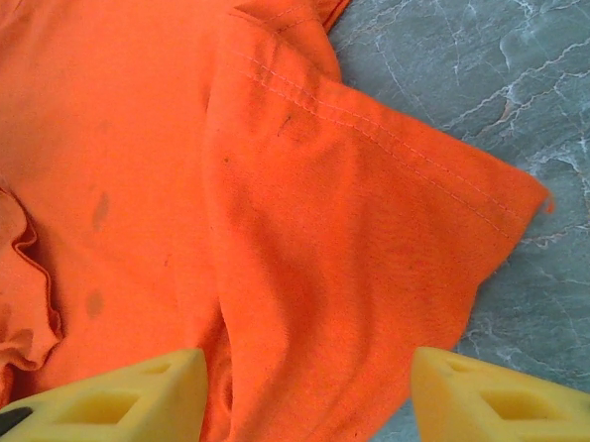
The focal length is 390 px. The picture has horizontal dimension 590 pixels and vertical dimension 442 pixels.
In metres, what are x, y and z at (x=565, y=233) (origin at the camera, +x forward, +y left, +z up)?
(0.128, -0.092, -0.004)

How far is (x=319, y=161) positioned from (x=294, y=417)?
0.314 feet

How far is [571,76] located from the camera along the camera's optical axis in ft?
0.441

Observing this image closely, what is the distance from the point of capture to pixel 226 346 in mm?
173

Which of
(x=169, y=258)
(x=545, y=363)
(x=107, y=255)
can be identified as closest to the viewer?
(x=545, y=363)

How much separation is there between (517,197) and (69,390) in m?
0.136

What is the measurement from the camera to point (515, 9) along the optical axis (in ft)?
0.483

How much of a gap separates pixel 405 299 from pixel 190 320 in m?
0.099

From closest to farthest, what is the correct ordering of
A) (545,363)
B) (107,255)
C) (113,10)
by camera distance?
(545,363) → (107,255) → (113,10)

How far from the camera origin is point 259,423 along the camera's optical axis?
14.7 centimetres

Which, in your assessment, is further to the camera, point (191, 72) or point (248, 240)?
point (191, 72)

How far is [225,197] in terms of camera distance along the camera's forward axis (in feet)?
0.470

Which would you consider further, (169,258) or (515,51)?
(169,258)

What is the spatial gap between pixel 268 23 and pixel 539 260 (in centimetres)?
13.7

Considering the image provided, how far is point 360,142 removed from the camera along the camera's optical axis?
13.7cm

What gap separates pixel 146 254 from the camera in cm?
22.1

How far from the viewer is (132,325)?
217 mm

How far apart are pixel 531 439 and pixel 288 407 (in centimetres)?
10.3

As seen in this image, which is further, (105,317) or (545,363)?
(105,317)

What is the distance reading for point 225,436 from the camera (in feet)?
0.543

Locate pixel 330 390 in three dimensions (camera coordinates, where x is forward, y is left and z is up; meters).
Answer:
(0.140, -0.013, -0.062)

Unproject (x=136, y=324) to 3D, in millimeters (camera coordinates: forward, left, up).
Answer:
(216, 88, -57)

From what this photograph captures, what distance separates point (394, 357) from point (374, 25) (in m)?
0.144
